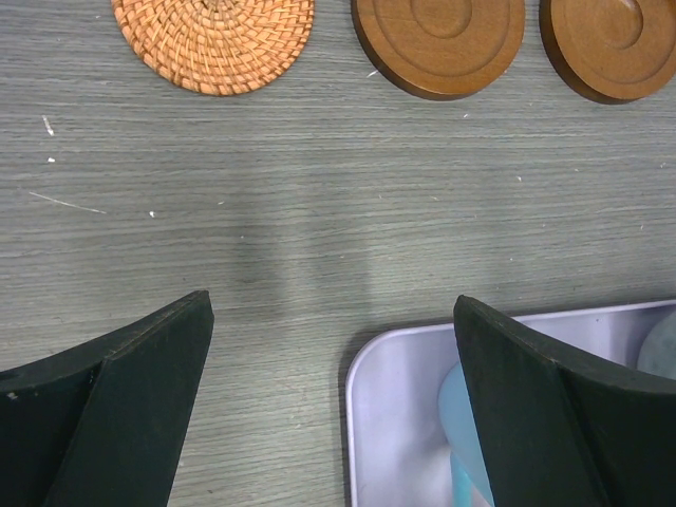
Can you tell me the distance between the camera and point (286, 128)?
0.23 metres

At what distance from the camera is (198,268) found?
225 millimetres

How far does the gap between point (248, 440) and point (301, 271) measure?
0.327ft

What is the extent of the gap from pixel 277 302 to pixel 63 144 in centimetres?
13.8

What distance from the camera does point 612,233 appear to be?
11.13 inches

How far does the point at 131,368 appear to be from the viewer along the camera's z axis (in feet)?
0.30

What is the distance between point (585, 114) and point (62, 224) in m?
0.33

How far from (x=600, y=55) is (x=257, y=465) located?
33.5 centimetres

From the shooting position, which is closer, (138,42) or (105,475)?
(105,475)

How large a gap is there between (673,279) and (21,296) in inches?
16.18

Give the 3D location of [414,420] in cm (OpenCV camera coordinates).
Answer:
(4.6, 10.0, 24.9)

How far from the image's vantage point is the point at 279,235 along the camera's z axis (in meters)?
0.23

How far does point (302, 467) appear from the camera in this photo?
0.24 metres

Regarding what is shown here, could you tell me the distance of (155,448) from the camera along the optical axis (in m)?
0.10

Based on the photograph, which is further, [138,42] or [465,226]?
[465,226]

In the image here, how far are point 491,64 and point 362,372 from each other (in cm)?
20.1

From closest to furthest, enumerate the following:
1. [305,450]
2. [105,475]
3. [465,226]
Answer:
1. [105,475]
2. [305,450]
3. [465,226]

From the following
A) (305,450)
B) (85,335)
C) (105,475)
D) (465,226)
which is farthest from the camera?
(465,226)

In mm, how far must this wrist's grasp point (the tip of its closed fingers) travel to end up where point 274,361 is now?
101

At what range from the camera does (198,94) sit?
0.737ft

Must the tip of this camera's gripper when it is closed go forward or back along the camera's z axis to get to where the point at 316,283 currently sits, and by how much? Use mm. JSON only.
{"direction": "forward", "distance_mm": 90}

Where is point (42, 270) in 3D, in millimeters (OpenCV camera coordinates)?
(-151, 8, 209)

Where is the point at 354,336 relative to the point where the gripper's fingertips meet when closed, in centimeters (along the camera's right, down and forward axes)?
(1.2, 3.1, 9.5)

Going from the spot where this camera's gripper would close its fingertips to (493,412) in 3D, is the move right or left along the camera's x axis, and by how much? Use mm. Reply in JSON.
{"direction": "right", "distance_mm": 45}

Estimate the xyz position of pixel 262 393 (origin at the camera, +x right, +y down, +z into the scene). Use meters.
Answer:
(-0.043, 0.078, 0.233)

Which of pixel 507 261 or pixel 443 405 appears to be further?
pixel 507 261

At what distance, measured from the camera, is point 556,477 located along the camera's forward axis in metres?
0.08
